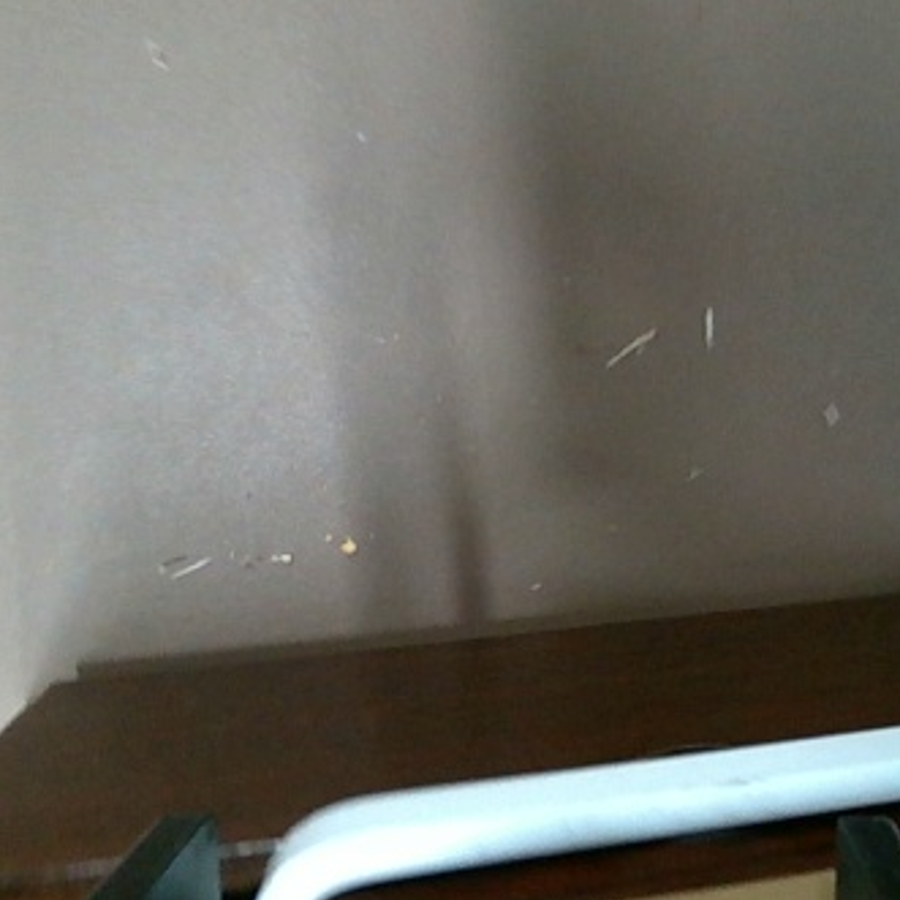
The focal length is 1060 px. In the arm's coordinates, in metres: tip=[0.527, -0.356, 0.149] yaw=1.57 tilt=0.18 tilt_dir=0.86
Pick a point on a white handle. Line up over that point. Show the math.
White handle: pixel (488, 822)
Going straight down, the gripper lands at: (529, 845)
Gap right in the image ≈ -0.006 m
Gap up in the image ≈ 0.005 m
Image right, in the arm's axes = (cos(yaw), sin(yaw)) = (cos(1.57), sin(1.57)) = (0.001, 1.000)
Image up, in the arm's axes = (-sin(yaw), cos(yaw)) = (-1.000, 0.001)
Move = gap right × image right + gap up × image up = -0.006 × (0.001, 1.000) + 0.005 × (-1.000, 0.001) = (-0.005, -0.006) m
New position = tip + move = (0.527, -0.356) + (-0.005, -0.006) = (0.522, -0.362) m
Length of the move = √((-0.005)² + (-0.006)²) = 0.008 m
Lined up to begin with (within 0.02 m)? 0.008 < 0.02, so yes
